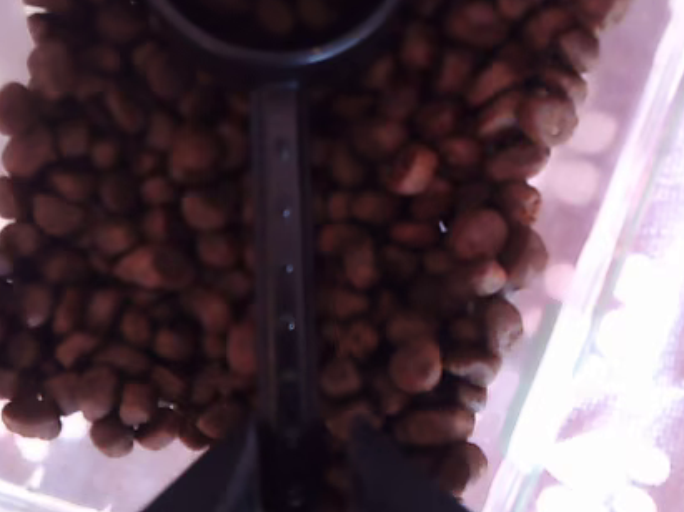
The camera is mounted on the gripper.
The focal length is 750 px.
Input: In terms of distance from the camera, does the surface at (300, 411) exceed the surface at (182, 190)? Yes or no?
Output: no
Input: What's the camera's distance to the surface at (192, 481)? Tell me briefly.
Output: Its depth is about 4.0 inches.
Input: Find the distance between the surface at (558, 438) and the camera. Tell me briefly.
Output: Looks like 7.3 inches.
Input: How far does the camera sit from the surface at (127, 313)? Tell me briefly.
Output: I'd estimate 5.7 inches.
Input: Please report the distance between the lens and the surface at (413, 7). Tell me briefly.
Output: 5.3 inches from the camera.
